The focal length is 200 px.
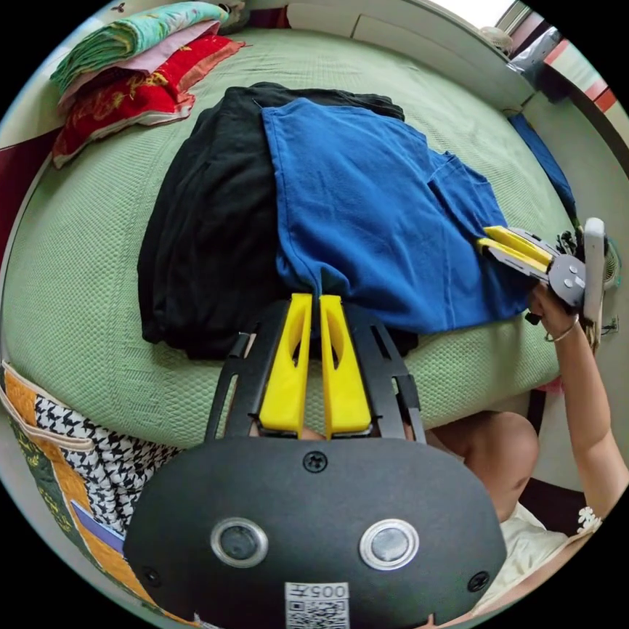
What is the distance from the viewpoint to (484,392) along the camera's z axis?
27.7 centimetres

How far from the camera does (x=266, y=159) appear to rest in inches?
7.48

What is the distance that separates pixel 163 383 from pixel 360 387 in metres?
0.234

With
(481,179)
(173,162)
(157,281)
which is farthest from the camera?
(481,179)

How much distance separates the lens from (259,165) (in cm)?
18.6

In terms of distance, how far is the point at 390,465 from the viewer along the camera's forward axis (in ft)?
0.156

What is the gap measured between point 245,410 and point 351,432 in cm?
3.9

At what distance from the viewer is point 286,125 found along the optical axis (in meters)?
0.196

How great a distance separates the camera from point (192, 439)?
0.206 m

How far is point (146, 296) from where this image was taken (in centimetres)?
16.8

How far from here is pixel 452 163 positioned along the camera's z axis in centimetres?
28.5

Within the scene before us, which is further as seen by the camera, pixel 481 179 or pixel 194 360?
pixel 481 179

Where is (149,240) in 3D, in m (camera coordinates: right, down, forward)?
(-0.177, -0.077, 0.167)

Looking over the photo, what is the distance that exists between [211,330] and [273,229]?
11.8cm

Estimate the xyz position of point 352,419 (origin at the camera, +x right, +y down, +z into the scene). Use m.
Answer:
(0.013, 0.037, 0.066)

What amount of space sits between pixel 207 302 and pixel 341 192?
7.37 inches

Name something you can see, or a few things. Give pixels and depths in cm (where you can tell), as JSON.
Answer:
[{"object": "bed", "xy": [76, 258]}, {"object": "black garment", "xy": [208, 229], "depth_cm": 16.9}, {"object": "blue t-shirt", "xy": [373, 207], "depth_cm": 21.6}]

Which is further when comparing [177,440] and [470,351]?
[470,351]
